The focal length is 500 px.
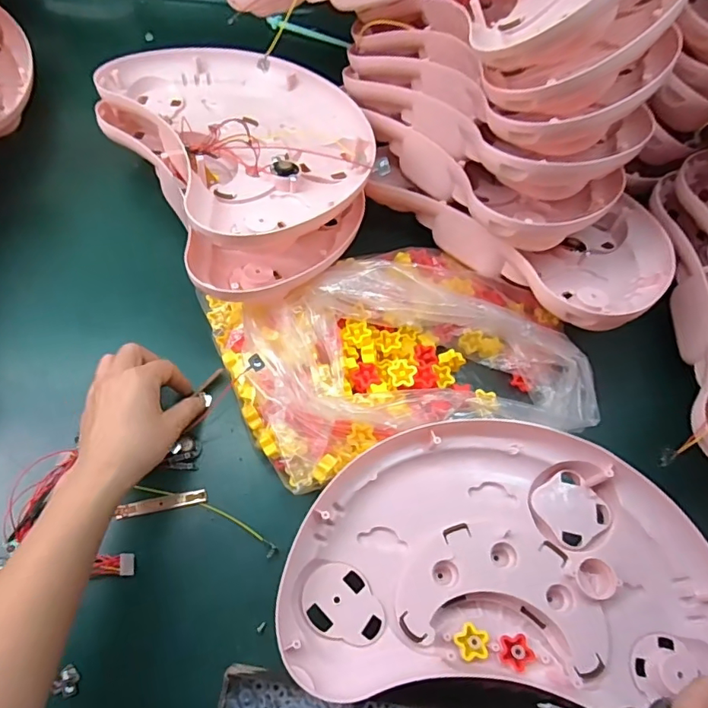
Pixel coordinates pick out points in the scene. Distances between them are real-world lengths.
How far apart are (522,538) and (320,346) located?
0.779 feet

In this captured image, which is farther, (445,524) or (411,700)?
(445,524)

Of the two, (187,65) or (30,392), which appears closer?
(30,392)

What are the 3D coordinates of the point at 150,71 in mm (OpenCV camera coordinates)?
(-237, -321, 590)

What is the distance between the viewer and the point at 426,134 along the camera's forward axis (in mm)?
566

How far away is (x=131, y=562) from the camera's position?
0.39m

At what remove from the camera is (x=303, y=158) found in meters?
0.54

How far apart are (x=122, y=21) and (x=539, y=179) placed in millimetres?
703

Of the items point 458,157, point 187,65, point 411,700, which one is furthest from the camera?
point 187,65

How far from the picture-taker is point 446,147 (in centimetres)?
54.3

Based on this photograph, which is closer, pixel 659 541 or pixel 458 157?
pixel 659 541

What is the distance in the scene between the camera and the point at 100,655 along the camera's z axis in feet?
1.18

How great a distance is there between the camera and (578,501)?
0.44m

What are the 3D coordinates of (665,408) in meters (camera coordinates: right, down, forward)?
(0.324, 0.062, 0.560)

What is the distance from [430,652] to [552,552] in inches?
5.09

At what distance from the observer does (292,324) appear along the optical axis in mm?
458

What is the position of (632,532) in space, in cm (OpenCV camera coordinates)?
(22.8, 15.1, 42.8)

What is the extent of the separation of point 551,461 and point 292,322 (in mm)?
257

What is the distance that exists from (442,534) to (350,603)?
9.3 centimetres

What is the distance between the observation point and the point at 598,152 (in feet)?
1.80

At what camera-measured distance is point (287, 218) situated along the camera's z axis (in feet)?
1.57

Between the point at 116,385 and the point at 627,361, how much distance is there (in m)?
0.52

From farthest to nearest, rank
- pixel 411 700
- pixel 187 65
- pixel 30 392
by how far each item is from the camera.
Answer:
1. pixel 187 65
2. pixel 30 392
3. pixel 411 700
